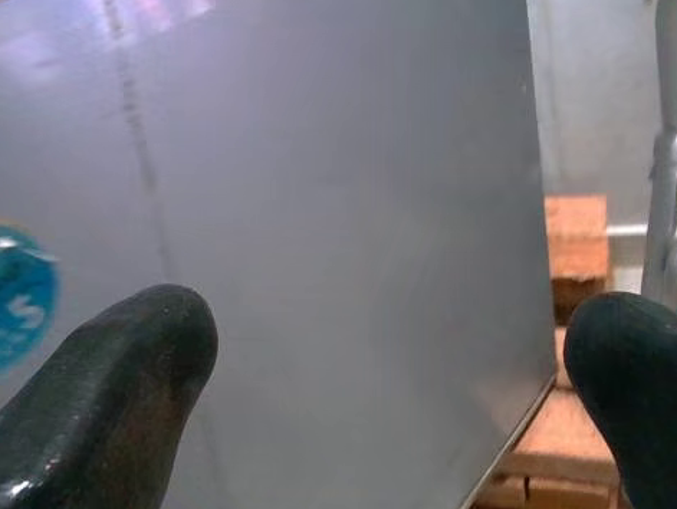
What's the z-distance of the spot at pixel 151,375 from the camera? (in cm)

7.8 centimetres.

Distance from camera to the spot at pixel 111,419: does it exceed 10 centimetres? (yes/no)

No.

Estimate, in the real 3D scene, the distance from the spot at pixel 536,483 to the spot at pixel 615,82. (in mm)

602 millimetres.

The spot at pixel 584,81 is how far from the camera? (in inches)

35.5 inches.

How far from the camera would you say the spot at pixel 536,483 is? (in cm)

75.4 centimetres.

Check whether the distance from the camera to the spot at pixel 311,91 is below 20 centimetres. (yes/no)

No.

